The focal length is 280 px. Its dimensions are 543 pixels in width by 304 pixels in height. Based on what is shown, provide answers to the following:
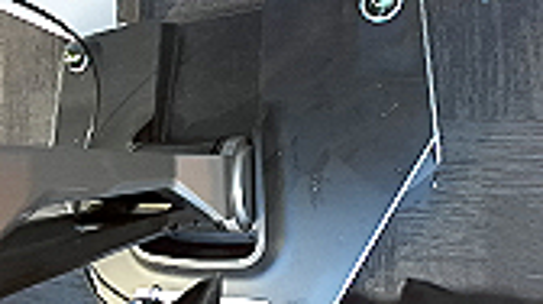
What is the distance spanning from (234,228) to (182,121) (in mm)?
227

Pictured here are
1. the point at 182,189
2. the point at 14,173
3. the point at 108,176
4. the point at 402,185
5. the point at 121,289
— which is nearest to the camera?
the point at 14,173

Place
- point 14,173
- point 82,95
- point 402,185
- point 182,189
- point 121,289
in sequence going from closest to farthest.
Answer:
1. point 14,173
2. point 182,189
3. point 402,185
4. point 121,289
5. point 82,95

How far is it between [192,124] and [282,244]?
247mm

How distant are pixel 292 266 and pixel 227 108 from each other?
0.868 ft

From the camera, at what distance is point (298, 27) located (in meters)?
0.429

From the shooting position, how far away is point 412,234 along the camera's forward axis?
2.061 feet

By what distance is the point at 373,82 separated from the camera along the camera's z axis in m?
0.386

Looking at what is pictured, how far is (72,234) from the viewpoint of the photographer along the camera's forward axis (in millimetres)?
187

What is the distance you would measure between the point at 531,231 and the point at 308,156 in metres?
0.531

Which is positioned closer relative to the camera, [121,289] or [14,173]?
[14,173]

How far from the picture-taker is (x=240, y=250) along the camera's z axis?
42.2cm

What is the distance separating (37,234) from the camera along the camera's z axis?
0.616ft

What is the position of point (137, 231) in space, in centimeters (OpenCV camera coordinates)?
(-9.9, 6.0, 22.0)

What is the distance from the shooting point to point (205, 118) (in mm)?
477

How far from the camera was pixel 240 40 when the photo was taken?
0.497 meters

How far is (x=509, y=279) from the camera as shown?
1.874 ft

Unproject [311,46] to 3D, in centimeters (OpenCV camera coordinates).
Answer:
(7.2, -16.0, 41.8)

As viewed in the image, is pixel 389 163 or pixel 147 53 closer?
pixel 389 163

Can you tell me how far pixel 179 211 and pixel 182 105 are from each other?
27.5cm

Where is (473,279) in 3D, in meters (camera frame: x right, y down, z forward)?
(0.442, 0.264, 0.589)

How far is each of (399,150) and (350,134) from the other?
6.4 cm

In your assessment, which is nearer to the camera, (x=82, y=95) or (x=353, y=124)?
(x=353, y=124)
